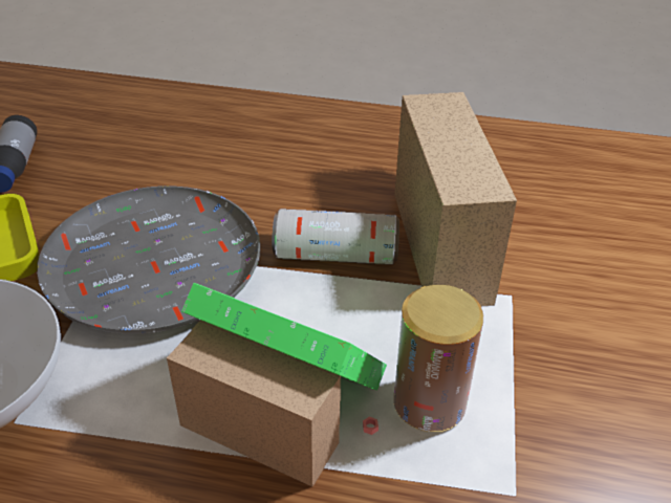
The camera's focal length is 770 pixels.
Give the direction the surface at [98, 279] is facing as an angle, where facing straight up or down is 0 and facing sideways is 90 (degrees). 0 deg
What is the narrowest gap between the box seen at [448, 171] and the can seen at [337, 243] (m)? 0.014 metres
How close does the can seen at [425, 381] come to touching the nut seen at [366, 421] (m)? 0.020 metres
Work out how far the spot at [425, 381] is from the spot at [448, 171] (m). 0.215 metres
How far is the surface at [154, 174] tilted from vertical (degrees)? 90 deg
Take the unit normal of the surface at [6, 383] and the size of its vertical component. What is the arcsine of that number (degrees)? 90 deg
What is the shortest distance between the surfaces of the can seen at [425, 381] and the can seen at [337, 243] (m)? 0.142 metres
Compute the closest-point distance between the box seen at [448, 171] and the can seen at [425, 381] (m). 0.085 metres
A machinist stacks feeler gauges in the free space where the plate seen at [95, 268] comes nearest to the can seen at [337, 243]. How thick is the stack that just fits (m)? 0.013 metres
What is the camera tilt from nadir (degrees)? 49 deg
